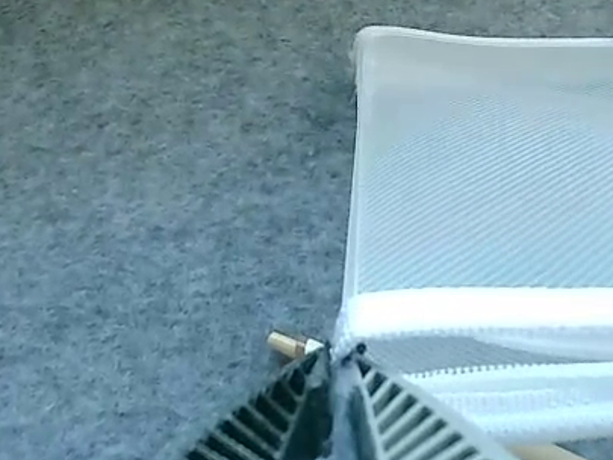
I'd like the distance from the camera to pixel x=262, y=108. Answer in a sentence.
The depth of pixel x=262, y=108 is 11.7 inches.

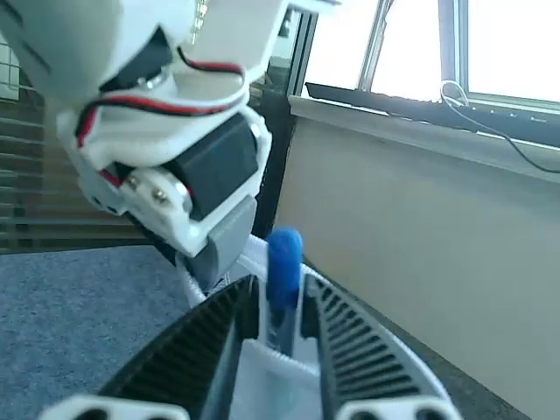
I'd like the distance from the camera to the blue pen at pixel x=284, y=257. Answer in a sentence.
The depth of the blue pen at pixel x=284, y=257 is 4.8 inches.

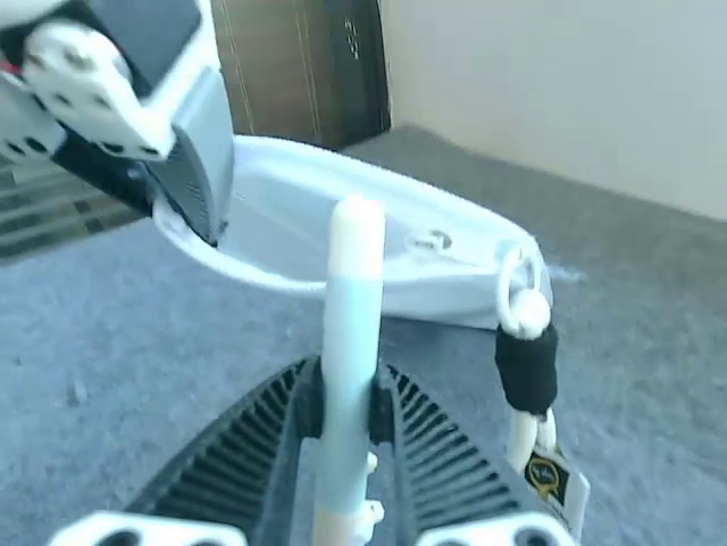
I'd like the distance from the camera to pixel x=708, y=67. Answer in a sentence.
The depth of pixel x=708, y=67 is 15.0 inches.

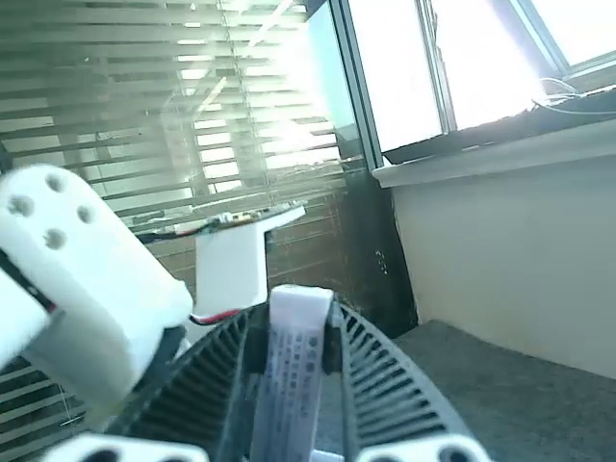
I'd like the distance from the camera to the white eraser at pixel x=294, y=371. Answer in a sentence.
The depth of the white eraser at pixel x=294, y=371 is 4.7 inches.

